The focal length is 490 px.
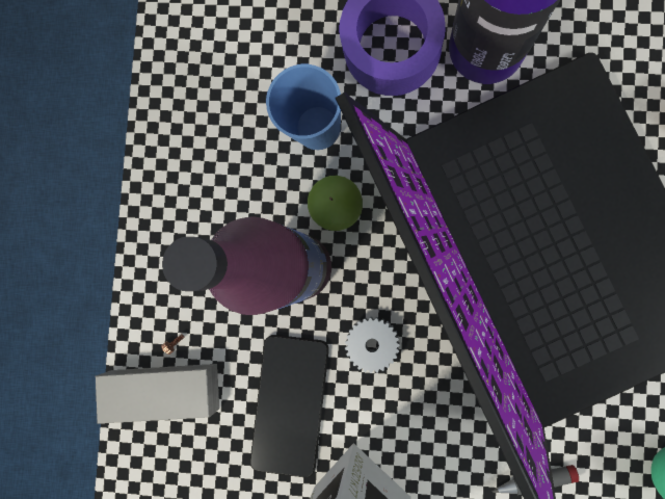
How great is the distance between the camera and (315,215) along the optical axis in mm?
527

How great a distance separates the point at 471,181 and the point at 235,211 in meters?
0.27

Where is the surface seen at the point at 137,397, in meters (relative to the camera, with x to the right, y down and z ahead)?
(-0.210, 0.160, 0.557)

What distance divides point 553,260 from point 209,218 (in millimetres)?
392

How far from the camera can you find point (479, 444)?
53.8 cm

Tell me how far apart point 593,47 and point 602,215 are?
0.19 meters

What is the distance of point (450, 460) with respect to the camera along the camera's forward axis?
54.2cm

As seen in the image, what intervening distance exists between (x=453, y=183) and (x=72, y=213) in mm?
1062

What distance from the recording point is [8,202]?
129.5 centimetres

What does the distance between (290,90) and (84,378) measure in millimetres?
1031

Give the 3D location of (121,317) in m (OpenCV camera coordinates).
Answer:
(-0.244, 0.079, 0.598)

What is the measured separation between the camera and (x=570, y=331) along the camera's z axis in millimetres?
518

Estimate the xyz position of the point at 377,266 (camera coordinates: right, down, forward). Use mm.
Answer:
(52, 19, 561)

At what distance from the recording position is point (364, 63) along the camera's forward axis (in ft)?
1.72

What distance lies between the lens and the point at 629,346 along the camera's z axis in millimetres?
510

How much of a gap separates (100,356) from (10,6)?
2.965 ft

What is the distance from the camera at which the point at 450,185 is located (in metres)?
0.54

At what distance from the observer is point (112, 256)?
1255 mm
